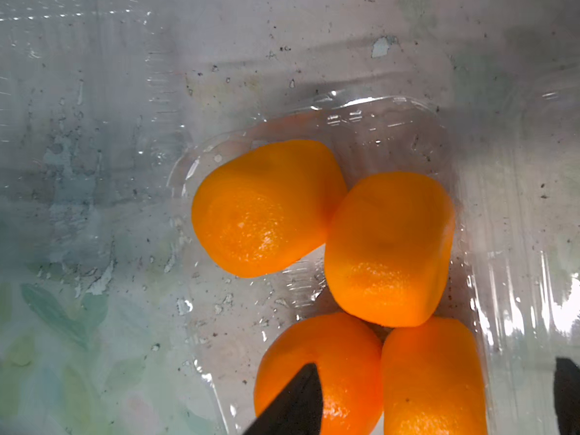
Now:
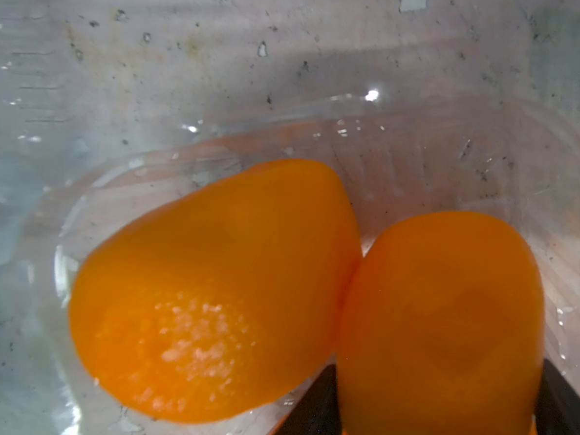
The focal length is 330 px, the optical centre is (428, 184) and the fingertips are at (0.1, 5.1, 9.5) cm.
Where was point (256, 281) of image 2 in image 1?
[280, 183]
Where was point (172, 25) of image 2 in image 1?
[242, 72]
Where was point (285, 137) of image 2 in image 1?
[300, 126]
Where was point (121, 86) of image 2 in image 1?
[212, 109]
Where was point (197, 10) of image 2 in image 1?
[256, 63]
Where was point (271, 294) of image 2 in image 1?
[287, 192]
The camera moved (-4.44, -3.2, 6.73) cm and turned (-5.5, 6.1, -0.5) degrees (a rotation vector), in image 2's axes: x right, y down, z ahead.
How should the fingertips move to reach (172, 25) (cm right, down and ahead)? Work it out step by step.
Match in image 1: (242, 72)
Lens distortion: small
Corrected for the turn = (242, 72) rotated by (5.5, -6.1, 0.5) degrees = (185, 24)
Parallax in x = 185 - 172 = 13 px
Pixels from centre = 185 - 428 = -243 px
Depth = (focal length * move right - pixels from centre * move ahead) / parallax = (330 * (-4.44) - (-243) * 6.73) / 13 = (-1465.2 - (-1635.39)) / 13 = 170.19 / 13 = 13.1 cm
Right of the camera ~ -10.2 cm
Down from the camera ~ -5.9 cm
Offset = (right, down, depth) - fingertips = (-10.2, -5.9, 13.1) - (0.1, 5.1, 9.5) = (-10.3, -11.0, 3.6) cm
Between the fingers? no
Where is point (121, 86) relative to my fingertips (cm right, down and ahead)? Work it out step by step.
Match in image 1: (212, 109)
Lens distortion: small
Corrected for the turn = (212, 109) rotated by (5.5, -6.1, 0.5) degrees = (151, 65)
Parallax in x = 151 - 121 = 30 px
Pixels from centre = 151 - 428 = -277 px
Depth = (focal length * move right - pixels from centre * move ahead) / parallax = (330 * (-4.44) - (-277) * 6.73) / 30 = (-1465.2 - (-1864.21)) / 30 = 399.01 / 30 = 13.3 cm
Right of the camera ~ -12.4 cm
Down from the camera ~ -3.7 cm
Offset = (right, down, depth) - fingertips = (-12.4, -3.7, 13.3) - (0.1, 5.1, 9.5) = (-12.5, -8.8, 3.8) cm
Between the fingers? no
